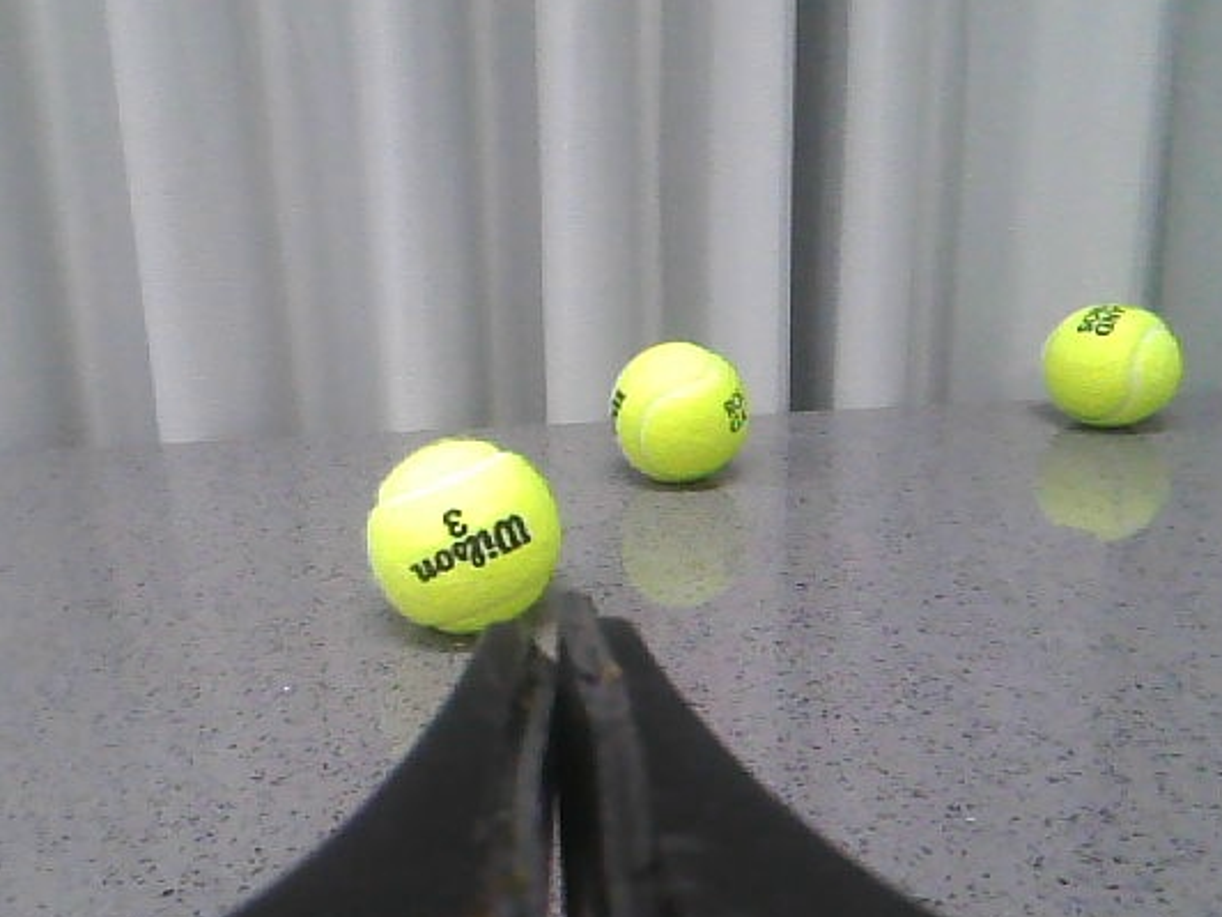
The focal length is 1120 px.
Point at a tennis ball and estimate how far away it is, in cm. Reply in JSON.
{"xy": [465, 518], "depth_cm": 37.4}
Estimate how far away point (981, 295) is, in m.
0.700
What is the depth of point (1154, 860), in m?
0.269
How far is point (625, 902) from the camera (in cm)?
7.8
